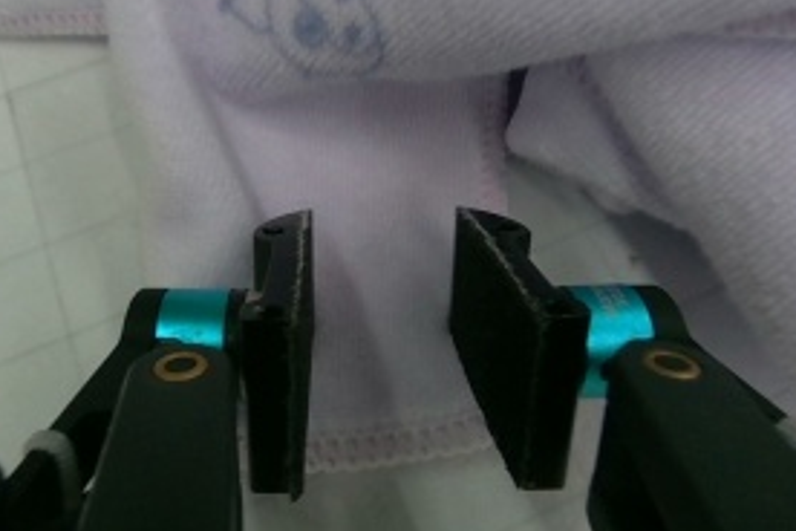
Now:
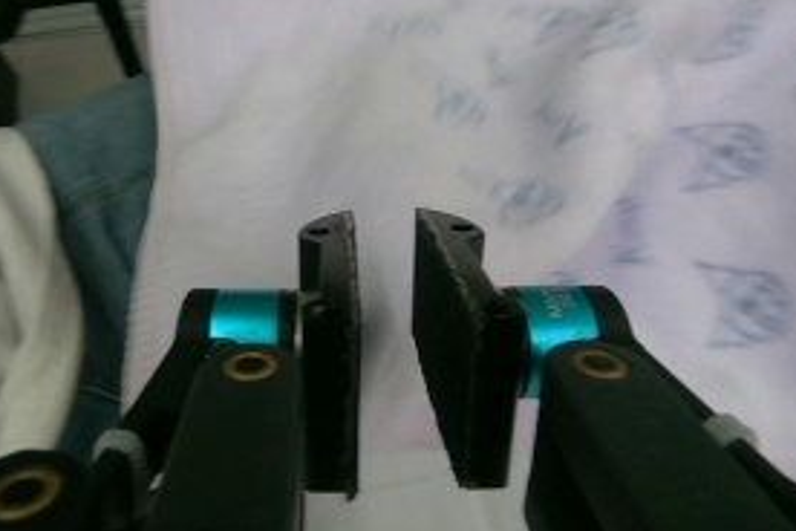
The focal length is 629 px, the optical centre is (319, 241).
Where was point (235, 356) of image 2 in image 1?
on the gripper
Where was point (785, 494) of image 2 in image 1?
on the gripper
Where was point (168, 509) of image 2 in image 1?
on the gripper
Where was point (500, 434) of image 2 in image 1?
on the gripper
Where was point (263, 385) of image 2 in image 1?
on the gripper
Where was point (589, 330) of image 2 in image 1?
on the gripper
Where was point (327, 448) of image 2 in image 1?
on the gripper
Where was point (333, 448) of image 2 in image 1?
on the gripper
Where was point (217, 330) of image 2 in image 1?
on the gripper
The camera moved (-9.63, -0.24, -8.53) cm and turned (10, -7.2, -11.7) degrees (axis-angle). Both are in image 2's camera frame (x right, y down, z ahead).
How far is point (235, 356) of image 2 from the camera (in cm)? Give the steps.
In image 1: it moves with the camera, so can't triangulate
Depth ~ 7.0 cm
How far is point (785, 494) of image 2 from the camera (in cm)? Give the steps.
In image 1: it moves with the camera, so can't triangulate
Depth ~ 5.8 cm
